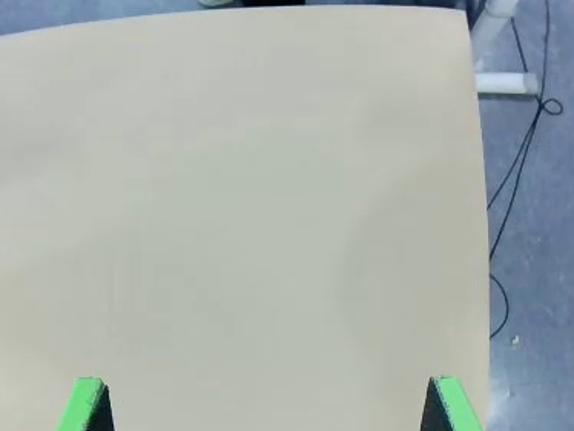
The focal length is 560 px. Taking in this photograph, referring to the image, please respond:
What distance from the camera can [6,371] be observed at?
53.5 centimetres

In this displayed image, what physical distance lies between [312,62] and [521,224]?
106.1 centimetres

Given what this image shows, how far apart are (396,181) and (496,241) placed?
98.4 cm

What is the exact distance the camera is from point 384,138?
0.557 meters

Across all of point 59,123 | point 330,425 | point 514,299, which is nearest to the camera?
point 330,425

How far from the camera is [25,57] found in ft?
1.918

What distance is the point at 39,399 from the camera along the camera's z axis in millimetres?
530

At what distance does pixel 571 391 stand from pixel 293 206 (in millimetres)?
1230

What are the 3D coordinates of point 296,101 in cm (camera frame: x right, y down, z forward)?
(1.1, -11.7, 56.5)

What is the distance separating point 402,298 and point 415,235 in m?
0.063

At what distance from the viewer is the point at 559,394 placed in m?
1.358

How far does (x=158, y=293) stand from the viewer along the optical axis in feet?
1.778

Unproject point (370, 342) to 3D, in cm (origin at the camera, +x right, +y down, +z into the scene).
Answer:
(8.2, 12.3, 52.9)

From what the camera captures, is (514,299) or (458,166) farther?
(514,299)

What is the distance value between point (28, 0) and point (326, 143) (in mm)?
1470

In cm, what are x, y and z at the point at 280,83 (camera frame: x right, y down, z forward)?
(-0.6, -13.7, 56.9)

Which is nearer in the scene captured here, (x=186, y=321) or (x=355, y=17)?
(x=186, y=321)

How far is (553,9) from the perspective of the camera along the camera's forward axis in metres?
1.500

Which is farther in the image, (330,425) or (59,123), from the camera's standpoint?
(59,123)

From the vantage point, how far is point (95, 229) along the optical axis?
0.553 metres

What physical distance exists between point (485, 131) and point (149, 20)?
1117mm

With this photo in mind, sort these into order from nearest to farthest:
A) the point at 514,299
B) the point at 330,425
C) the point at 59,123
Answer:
the point at 330,425, the point at 59,123, the point at 514,299

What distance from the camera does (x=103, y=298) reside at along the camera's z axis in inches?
21.37
